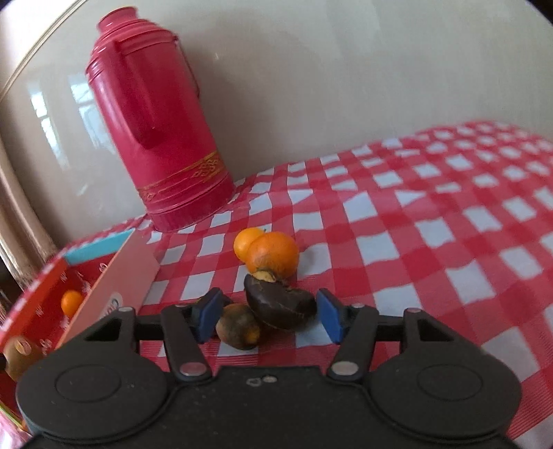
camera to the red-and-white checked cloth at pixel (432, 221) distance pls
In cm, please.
19.4

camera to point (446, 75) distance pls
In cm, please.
32.9

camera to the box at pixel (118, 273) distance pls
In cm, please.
21.0

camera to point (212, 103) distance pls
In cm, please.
40.4

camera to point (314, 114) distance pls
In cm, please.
40.6

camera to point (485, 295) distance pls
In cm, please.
11.9

